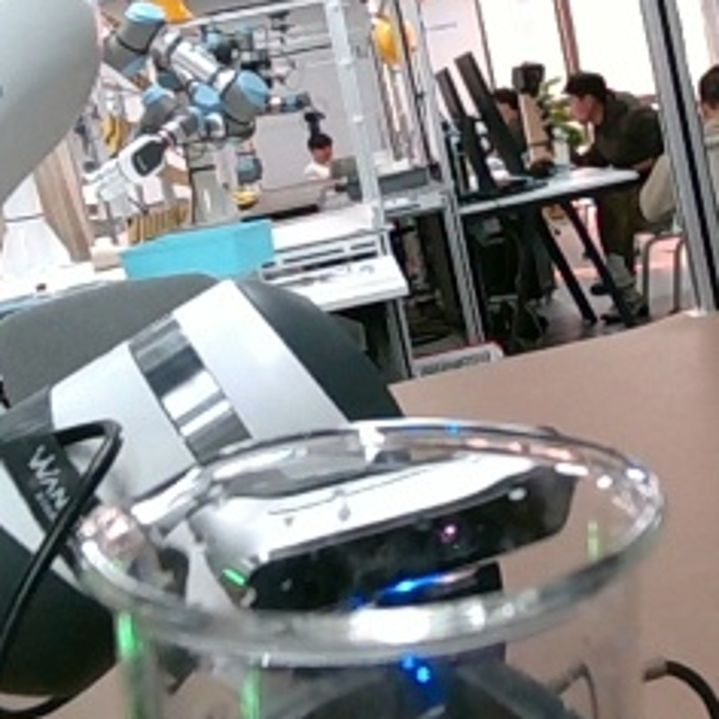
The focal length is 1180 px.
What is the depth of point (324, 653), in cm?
9.5
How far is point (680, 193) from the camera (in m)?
1.504
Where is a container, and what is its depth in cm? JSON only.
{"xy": [379, 653], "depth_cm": 9.5}
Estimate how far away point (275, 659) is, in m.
0.094
